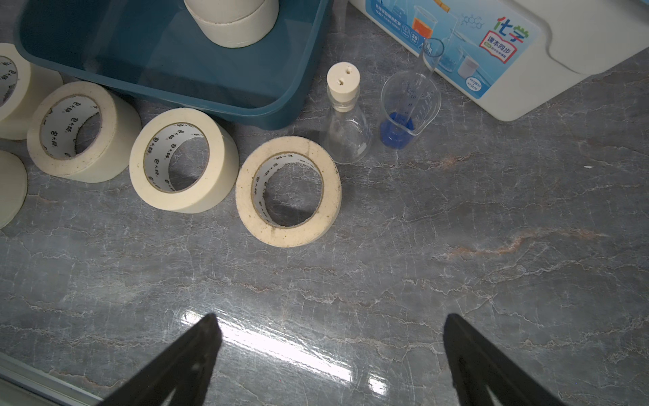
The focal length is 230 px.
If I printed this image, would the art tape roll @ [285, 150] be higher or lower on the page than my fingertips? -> higher
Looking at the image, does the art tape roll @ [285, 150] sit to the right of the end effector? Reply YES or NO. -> NO
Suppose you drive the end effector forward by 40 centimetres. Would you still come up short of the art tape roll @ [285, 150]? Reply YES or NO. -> NO
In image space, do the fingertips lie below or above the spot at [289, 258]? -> below
